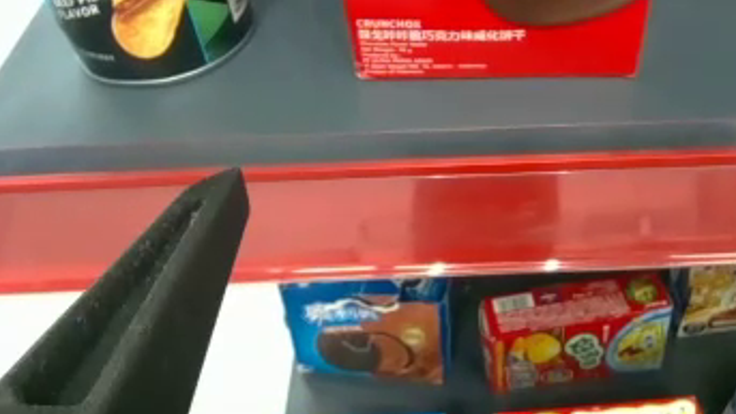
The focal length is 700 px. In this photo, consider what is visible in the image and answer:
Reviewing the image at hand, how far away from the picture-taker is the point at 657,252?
0.217 m

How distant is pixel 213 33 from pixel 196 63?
11mm

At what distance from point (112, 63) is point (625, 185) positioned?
0.543ft

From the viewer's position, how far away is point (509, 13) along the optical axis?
0.687 ft

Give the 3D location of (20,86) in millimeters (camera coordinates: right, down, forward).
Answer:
(-112, -39, 246)

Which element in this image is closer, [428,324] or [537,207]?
[537,207]

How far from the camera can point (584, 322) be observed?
478mm

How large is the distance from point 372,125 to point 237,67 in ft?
0.184

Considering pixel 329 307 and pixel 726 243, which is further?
pixel 329 307

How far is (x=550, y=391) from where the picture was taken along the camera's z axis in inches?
20.61

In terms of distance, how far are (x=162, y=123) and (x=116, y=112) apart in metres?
0.017

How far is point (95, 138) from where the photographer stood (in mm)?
225

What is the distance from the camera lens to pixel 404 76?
0.751ft

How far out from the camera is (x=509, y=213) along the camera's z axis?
8.46 inches

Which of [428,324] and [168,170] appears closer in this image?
[168,170]

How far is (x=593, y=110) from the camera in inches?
8.31

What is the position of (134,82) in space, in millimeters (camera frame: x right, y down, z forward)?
(-75, -40, 241)

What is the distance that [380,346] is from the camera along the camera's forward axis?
1.745 ft

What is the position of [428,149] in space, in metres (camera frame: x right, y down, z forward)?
(0.019, -0.018, 0.216)

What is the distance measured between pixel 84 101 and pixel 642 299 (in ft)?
1.277
